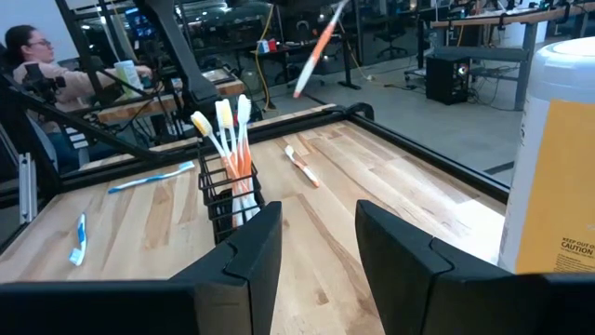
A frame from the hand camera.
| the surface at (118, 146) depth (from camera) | 68 cm. |
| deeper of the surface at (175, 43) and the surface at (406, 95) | The surface at (406, 95). |
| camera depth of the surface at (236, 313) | 5 cm. |
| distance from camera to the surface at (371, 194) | 47 cm. |
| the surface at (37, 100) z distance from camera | 60 cm. |
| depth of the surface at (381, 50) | 487 cm. |
